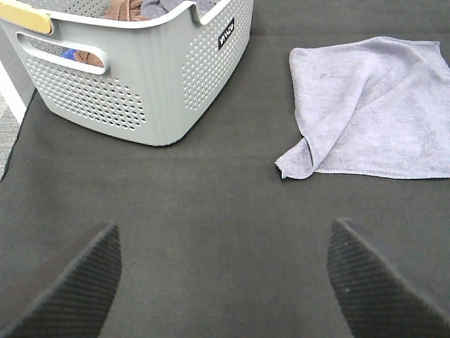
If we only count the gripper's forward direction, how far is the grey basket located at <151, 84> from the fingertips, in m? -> Around 0.297 metres
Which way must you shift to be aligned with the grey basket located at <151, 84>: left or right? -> Left
